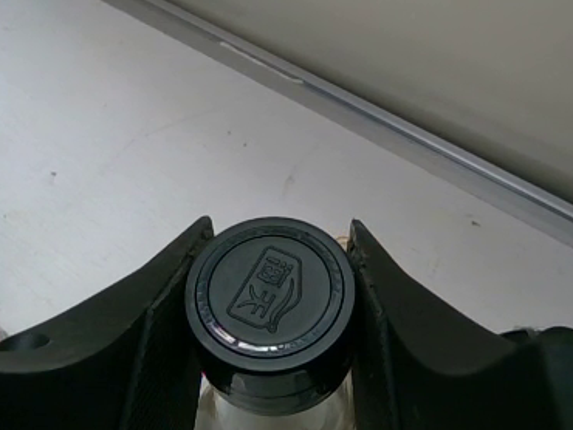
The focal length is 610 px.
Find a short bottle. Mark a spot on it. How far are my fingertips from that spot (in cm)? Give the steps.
Where the fingertips would meet: pixel (279, 234), depth ~ 14.9 cm
Short bottle: pixel (268, 296), depth ~ 10.7 cm
Forward = object depth - fingertip depth = 10.7 - 14.9 = -4.2 cm
Right of the fingertips ~ 0.0 cm
Down from the fingertips ~ 0.6 cm
Total distance = sqrt(forward**2 + right**2 + down**2) = sqrt((-4.2)**2 + 0.0**2 + 0.6**2) = 4.2 cm
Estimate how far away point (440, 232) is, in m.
0.41
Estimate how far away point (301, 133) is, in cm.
47.3
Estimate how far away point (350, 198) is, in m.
0.43
